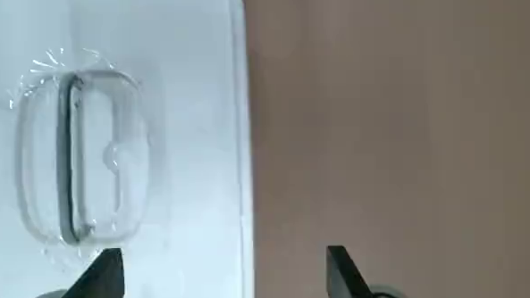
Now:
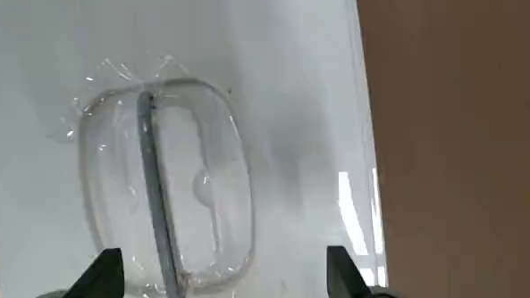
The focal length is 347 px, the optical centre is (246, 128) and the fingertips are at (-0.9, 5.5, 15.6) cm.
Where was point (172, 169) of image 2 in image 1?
[89, 139]
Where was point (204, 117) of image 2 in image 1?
[120, 102]
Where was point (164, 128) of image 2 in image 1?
[86, 106]
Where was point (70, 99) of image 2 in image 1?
[16, 77]
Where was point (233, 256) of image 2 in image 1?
[129, 216]
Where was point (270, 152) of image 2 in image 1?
[166, 135]
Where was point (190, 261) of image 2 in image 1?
[94, 216]
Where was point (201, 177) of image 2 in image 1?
[110, 148]
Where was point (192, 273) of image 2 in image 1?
[95, 226]
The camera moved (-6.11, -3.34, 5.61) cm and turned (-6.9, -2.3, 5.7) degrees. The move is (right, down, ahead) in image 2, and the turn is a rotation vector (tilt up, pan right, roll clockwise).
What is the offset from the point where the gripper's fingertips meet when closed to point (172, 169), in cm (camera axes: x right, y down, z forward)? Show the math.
In image 1: (89, 139)
Lens distortion: small
With the camera's turn undone = (89, 139) rotated by (6.9, 2.3, -5.7) degrees = (105, 112)
Disparity in x = 105 - 172 = -67 px
Pixels from centre = 105 - 246 = -141 px
Depth = (focal length * move right - pixels from centre * move ahead) / disparity = (347 * (-6.11) - (-141) * 5.61) / (-67) = (-2120.17 - (-791.01)) / (-67) = -1329.16 / (-67) = 19.8 cm
Right of the camera = (x - centre x) * depth / focal length = (172 - 246) * 19.8 / 347 = -4.2 cm
Down from the camera = (y - centre y) * depth / focal length = (169 - 128) * 19.8 / 347 = 2.3 cm
Offset = (right, down, depth) - fingertips = (-4.2, 2.3, 19.8) - (-0.9, 5.5, 15.6) = (-3.3, -3.2, 4.2) cm
Would closing now pinch that exact spot? no
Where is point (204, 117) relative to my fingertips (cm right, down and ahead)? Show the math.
In image 1: (120, 102)
Lens distortion: small
With the camera's turn undone = (120, 102) rotated by (6.9, 2.3, -5.7) degrees = (130, 72)
Disparity in x = 130 - 204 = -74 px
Pixels from centre = 130 - 246 = -116 px
Depth = (focal length * move right - pixels from centre * move ahead) / disparity = (347 * (-6.11) - (-116) * 5.61) / (-74) = (-2120.17 - (-650.76)) / (-74) = -1469.41 / (-74) = 19.9 cm
Right of the camera = (x - centre x) * depth / focal length = (204 - 246) * 19.9 / 347 = -2.4 cm
Down from the camera = (y - centre y) * depth / focal length = (117 - 128) * 19.9 / 347 = -0.6 cm
Offset = (right, down, depth) - fingertips = (-2.4, -0.6, 19.9) - (-0.9, 5.5, 15.6) = (-1.5, -6.1, 4.3) cm
Would closing now pinch that exact spot? no
